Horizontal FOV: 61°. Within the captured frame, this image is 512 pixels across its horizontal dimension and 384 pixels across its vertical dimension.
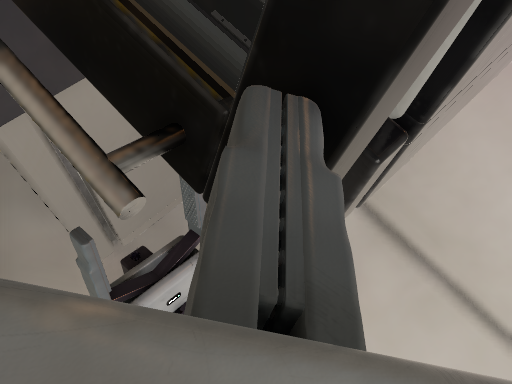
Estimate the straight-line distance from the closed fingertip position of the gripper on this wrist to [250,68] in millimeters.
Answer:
12

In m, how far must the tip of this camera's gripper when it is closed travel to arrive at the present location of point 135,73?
0.072

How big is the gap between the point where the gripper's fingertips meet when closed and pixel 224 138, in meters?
0.030

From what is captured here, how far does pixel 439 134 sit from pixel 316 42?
29.87 inches

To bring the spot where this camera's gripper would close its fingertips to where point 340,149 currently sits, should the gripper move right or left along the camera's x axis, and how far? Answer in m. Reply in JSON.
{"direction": "right", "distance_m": 0.019}

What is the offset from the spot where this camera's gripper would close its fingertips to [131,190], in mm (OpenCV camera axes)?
(-50, 32, 9)

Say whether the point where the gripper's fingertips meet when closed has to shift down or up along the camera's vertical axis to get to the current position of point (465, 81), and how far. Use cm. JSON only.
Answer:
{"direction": "up", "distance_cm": 2.5}

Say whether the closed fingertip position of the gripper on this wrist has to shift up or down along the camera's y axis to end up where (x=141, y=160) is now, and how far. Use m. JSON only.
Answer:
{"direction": "down", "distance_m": 0.021}

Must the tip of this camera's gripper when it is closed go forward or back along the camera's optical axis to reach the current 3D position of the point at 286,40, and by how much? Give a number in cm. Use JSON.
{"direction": "back", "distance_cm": 2.1}

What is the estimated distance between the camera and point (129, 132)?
24.55 inches

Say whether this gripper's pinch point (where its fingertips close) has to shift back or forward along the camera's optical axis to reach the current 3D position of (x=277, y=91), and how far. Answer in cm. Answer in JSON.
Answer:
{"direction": "back", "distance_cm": 2.2}

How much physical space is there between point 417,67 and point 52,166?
53.9cm

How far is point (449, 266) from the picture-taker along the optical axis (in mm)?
1024

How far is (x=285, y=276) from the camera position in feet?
0.241

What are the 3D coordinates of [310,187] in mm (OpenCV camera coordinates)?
(12, -1, 91)

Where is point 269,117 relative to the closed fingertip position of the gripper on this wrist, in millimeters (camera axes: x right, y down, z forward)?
(-3, 14, -34)

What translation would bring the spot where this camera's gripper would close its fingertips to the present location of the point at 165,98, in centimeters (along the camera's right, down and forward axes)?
(-4.3, -0.5, 3.4)

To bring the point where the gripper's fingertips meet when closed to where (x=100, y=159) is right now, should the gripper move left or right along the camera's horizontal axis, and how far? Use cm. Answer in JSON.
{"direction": "left", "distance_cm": 6.2}

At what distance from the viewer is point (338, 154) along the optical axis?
12.9cm

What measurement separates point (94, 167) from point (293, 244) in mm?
100
